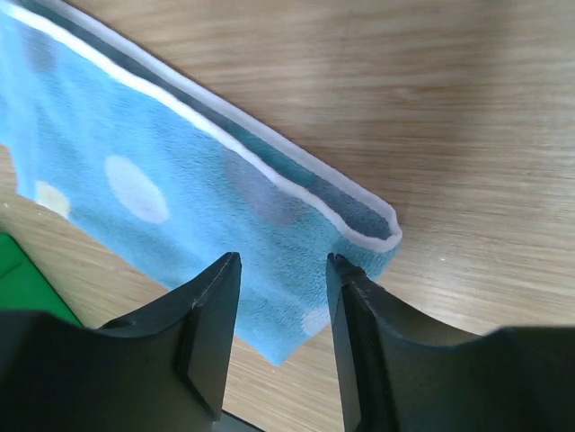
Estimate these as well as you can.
the depth at point (160, 76) in meters?
Answer: 0.154 metres
I want to know how far point (544, 304) is from point (151, 145). (in meters)
Answer: 0.182 metres
What's the z-distance of point (307, 91) from the camera in meters?
Answer: 0.129 metres
In this photo, does point (240, 187) lie less than 0.3 metres from the point the shot was taken from?
Answer: Yep
Point (544, 304): more than 0.07 metres from the lens or not?
Answer: Yep
